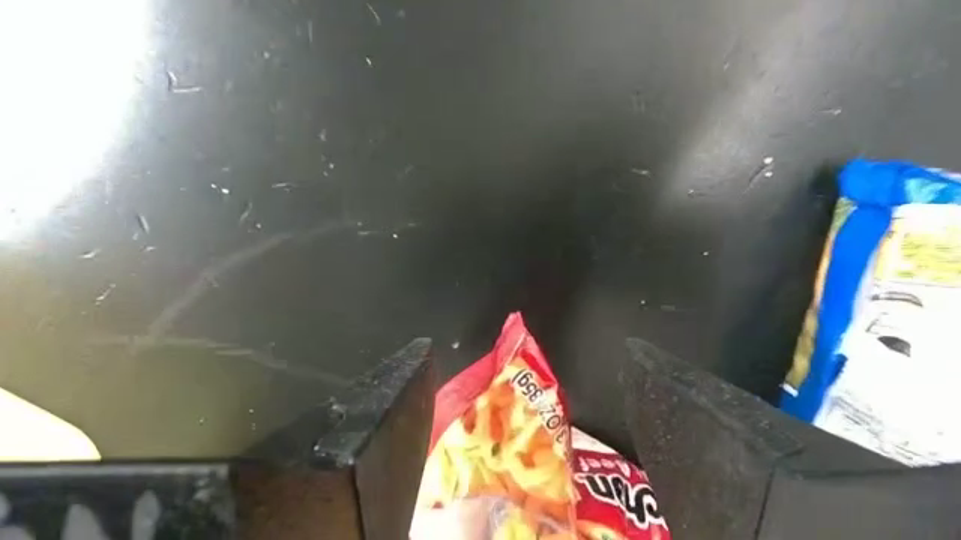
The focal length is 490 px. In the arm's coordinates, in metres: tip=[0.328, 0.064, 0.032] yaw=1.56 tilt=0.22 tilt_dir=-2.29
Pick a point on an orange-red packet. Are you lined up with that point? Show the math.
Orange-red packet: pixel (517, 449)
Spot straight below the gripper: (529, 359)
Gap right in the image ≈ -0.001 m
Gap up in the image ≈ -0.017 m
Image right, in the arm's axes = (cos(yaw), sin(yaw)) = (cos(1.56), sin(1.56)) = (0.011, 1.000)
Image up, in the arm's axes = (-sin(yaw), cos(yaw)) = (-1.000, 0.011)
Move = gap right × image right + gap up × image up = -0.001 × (0.011, 1.000) + (-0.017) × (-1.000, 0.011) = (0.017, -0.001) m
Target = tip + move = (0.328, 0.064) + (0.017, -0.001) = (0.345, 0.063) m
Length of the move = √(0.017² + (-0.001)²) = 0.017 m
Lined up (within 0.02 m)? 0.017 < 0.02, so yes
